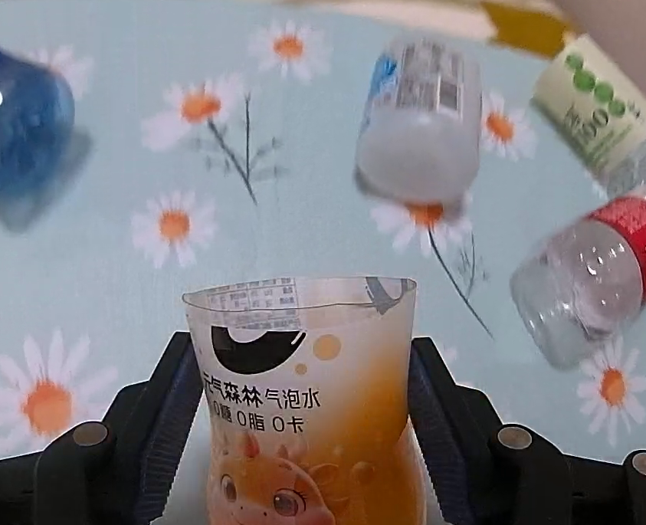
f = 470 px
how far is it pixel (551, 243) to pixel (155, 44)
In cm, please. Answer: About 25.4cm.
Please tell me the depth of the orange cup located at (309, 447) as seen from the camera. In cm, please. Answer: About 9.2cm.
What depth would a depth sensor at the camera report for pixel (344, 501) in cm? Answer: About 9.3cm.
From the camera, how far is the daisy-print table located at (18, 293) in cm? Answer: About 18.0cm.
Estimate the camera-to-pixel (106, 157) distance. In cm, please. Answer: About 21.7cm.
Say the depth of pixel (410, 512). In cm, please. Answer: About 10.3cm.
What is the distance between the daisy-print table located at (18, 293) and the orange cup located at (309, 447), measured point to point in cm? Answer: About 16.2cm.
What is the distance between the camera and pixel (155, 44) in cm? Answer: About 25.3cm.
